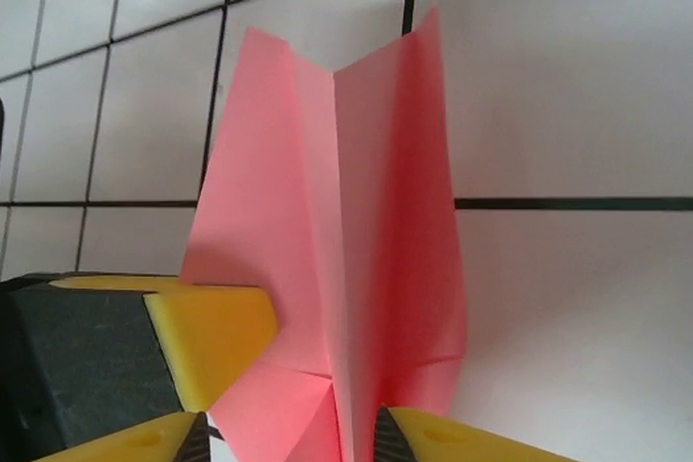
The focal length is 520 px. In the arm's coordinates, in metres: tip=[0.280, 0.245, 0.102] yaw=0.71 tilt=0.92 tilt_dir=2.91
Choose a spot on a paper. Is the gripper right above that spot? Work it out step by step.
Paper: at (327, 211)
Spot straight below the gripper: (471, 404)
Offset right in the picture ≈ -0.022 m
Offset up in the picture ≈ 0.057 m
Picture right, in the arm's axes = (cos(yaw), sin(yaw)) = (cos(0.71), sin(0.71)) = (0.758, 0.652)
Picture up, in the arm's axes = (-sin(yaw), cos(yaw)) = (-0.652, 0.758)
Move = offset right * picture right + offset up * picture up = -0.022 * (0.758, 0.652) + 0.057 * (-0.652, 0.758) = (-0.054, 0.029) m
Target = tip + move = (0.280, 0.245) + (-0.054, 0.029) = (0.226, 0.274) m
Distance to move = sqrt((-0.054)^2 + 0.029^2) = 0.061 m
Lined up (within 0.02 m)? 0.061 >= 0.02, so no
